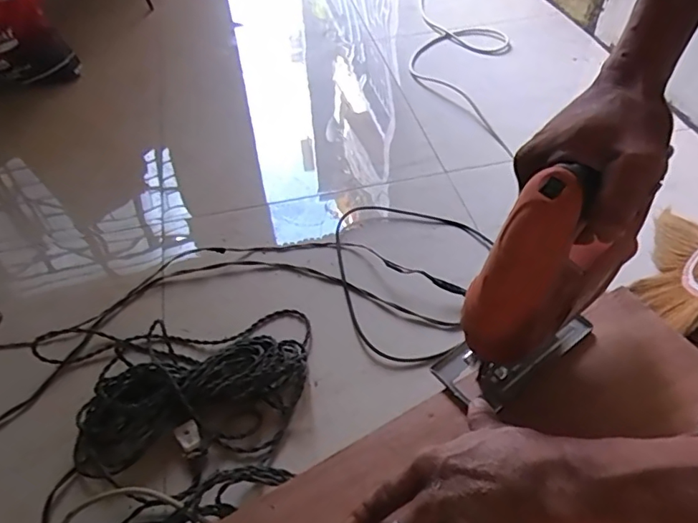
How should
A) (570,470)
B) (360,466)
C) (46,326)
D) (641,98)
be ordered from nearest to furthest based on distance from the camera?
(570,470)
(641,98)
(360,466)
(46,326)

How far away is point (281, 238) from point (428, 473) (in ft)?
2.298

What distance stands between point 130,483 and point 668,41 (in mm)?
767

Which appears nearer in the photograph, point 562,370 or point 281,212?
point 562,370

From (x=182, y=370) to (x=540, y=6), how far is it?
4.779 feet

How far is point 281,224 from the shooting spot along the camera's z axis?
101.8cm

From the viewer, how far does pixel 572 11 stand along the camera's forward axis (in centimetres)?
149.1

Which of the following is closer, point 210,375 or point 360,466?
point 360,466

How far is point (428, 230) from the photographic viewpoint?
102.7 centimetres

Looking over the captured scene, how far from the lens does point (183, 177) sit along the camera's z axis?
168.6cm

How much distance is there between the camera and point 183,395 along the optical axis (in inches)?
29.97

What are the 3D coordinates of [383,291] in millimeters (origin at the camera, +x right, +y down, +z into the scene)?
(60, 54, 925)

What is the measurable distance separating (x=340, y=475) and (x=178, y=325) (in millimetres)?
560

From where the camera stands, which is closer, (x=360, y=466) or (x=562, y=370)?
(x=360, y=466)

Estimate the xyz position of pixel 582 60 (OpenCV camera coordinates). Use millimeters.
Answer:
(628, -539, 1410)

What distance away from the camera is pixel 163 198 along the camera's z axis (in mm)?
1601

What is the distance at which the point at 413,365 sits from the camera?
0.816 metres

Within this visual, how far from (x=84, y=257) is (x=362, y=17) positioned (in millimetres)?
1869

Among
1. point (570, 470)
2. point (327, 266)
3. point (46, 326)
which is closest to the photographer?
point (570, 470)

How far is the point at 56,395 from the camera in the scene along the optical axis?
0.802m

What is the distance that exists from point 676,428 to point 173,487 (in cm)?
60.6

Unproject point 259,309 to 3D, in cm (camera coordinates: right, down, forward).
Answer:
(-15.4, 8.2, 90.1)

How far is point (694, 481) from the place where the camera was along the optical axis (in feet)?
0.715
